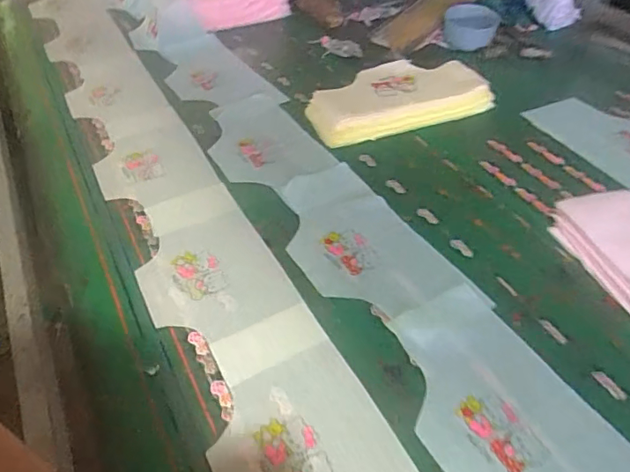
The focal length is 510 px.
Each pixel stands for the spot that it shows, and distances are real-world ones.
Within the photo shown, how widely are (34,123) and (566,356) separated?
1.01 metres

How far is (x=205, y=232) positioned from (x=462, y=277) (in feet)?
1.15

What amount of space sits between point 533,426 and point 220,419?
0.31m

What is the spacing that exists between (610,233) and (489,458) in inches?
14.25

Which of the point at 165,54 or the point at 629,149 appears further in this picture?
the point at 165,54

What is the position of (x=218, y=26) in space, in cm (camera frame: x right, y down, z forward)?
(-24.5, -53.5, 129.7)

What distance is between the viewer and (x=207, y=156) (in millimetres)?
856

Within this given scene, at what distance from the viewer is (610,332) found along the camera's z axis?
1.878ft

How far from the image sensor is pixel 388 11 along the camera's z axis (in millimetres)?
1258

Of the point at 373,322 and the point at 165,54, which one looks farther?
the point at 165,54

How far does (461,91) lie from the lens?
0.91 m

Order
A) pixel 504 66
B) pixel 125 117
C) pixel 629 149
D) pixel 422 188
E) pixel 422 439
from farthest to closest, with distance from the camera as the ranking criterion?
pixel 504 66 → pixel 125 117 → pixel 629 149 → pixel 422 188 → pixel 422 439

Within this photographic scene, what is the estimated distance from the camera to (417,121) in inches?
35.47

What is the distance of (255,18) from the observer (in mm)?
1284

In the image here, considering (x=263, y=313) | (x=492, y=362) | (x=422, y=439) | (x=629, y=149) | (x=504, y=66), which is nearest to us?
(x=422, y=439)

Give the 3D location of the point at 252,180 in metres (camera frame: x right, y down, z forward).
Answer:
(-0.098, -0.087, 0.798)

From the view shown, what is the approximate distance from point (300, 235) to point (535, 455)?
38.0 cm

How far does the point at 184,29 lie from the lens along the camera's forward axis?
1.21 metres

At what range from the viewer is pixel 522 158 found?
2.722ft

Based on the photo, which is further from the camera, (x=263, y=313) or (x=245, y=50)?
(x=245, y=50)

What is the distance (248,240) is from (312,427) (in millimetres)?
278

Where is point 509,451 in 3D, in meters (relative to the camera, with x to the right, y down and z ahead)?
(0.186, 0.206, 0.485)

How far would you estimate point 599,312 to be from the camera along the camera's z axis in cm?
59.2
